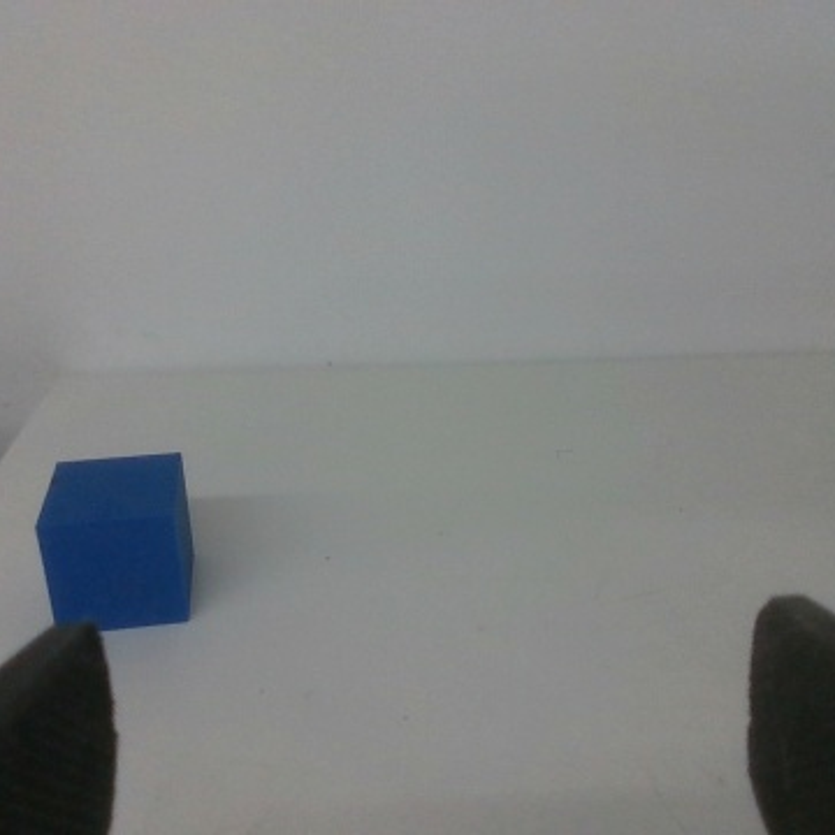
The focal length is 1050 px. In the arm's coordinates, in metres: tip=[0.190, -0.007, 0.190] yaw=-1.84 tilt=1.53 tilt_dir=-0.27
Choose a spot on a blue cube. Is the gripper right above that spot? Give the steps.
Blue cube: pixel (117, 539)
Where the gripper would land: below the image
Error right in the image ≈ -0.117 m
Error up in the image ≈ 0.251 m
Image right, in the arm's axes = (cos(yaw), sin(yaw)) = (cos(-1.84), sin(-1.84)) = (-0.266, -0.964)
Image up, in the arm's axes = (-sin(yaw), cos(yaw)) = (0.964, -0.266)
Move = error right * image right + error up * image up = -0.117 * (-0.266, -0.964) + 0.251 * (0.964, -0.266) = (0.273, 0.046) m
Target = tip + move = (0.190, -0.007) + (0.273, 0.046) = (0.463, 0.039) m
Length of the move = sqrt(0.273^2 + 0.046^2) = 0.277 m
Lined up (within 0.02 m)? 0.277 >= 0.02, so no
